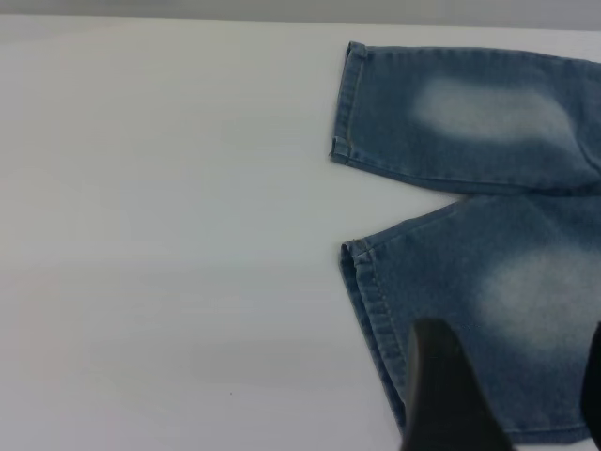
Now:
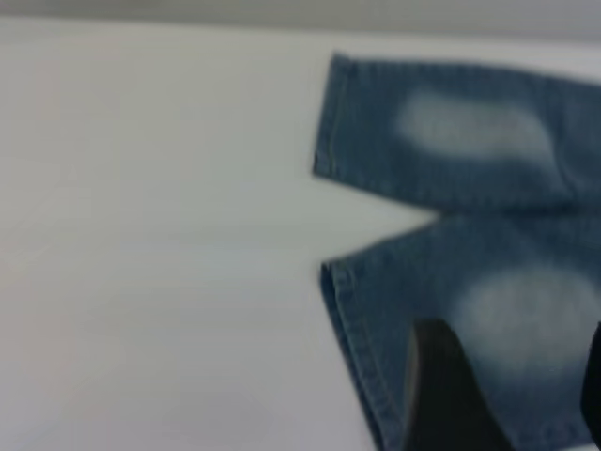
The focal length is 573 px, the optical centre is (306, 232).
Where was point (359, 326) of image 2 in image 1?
[381, 306]
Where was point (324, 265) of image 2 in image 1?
[344, 246]
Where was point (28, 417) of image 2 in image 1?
[46, 397]
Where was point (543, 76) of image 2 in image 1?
[561, 61]
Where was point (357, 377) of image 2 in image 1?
[380, 357]
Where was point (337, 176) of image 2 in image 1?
[355, 160]
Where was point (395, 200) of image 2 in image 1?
[415, 183]
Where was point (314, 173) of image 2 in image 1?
[332, 159]
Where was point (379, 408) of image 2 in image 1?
[404, 388]
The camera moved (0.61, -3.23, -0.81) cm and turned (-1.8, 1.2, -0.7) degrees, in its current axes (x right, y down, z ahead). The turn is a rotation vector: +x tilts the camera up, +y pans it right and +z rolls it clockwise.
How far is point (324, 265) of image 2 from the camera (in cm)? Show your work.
In image 1: (344, 246)
Lens distortion: small
With the camera's turn undone = (344, 246) rotated by (1.8, -1.2, 0.7) degrees = (332, 228)
Disparity in y = 228 - 265 = -37 px
Pixels from centre = 228 - 232 = -4 px
Depth = (focal length * move down - pixels from centre * move ahead) / disparity = (573 * (-3.23) - (-4) * (-0.81)) / (-37) = (-1850.79 - 3.24) / (-37) = -1854.03 / (-37) = 50.1 cm
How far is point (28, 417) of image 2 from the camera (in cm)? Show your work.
In image 1: (46, 397)
Lens distortion: small
With the camera's turn undone = (46, 397) rotated by (1.8, -1.2, 0.7) degrees = (32, 376)
Disparity in y = 376 - 417 = -41 px
Pixels from centre = 376 - 232 = 144 px
Depth = (focal length * move down - pixels from centre * move ahead) / disparity = (573 * (-3.23) - 144 * (-0.81)) / (-41) = (-1850.79 - (-116.64)) / (-41) = -1734.15 / (-41) = 42.3 cm
